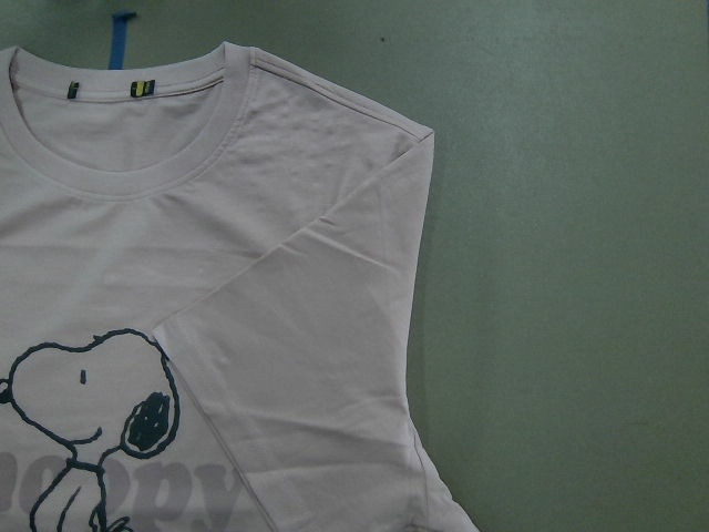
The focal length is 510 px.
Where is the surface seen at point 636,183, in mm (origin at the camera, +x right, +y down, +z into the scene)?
(174, -50, 318)

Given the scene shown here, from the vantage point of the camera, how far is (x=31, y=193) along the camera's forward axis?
34.6 centimetres

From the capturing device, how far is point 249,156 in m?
0.339

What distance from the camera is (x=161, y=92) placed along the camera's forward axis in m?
0.350

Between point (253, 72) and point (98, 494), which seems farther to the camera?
point (253, 72)

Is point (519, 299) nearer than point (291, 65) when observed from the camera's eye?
Yes

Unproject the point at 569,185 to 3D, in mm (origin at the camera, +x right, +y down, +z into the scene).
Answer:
(134, -49, 320)

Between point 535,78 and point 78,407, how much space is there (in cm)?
35.9

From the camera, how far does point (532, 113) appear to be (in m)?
0.329

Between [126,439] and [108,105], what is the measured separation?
0.728 feet

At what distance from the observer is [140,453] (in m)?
0.313

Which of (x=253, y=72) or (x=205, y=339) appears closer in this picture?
(x=205, y=339)

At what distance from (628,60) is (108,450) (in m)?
0.411

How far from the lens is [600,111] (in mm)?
326

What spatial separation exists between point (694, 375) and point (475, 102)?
0.211 meters

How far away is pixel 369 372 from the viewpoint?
12.19 inches

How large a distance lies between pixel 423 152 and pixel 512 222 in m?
0.072

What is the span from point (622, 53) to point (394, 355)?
24.3 cm

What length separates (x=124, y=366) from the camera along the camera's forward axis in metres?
0.322

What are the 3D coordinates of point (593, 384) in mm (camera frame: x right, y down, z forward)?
(140, 70, 301)

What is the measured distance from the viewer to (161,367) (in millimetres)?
321
